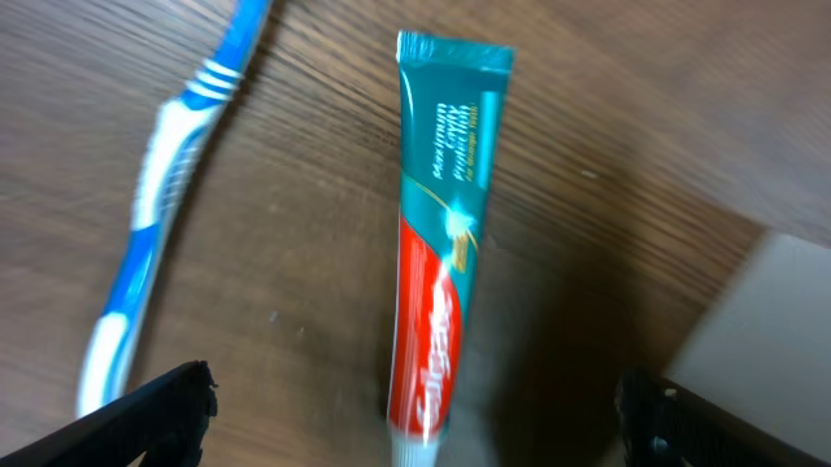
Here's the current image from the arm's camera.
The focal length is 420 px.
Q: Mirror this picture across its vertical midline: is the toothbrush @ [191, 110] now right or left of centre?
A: Right.
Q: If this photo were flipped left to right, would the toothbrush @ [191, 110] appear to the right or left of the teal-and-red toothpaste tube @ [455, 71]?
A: Right.
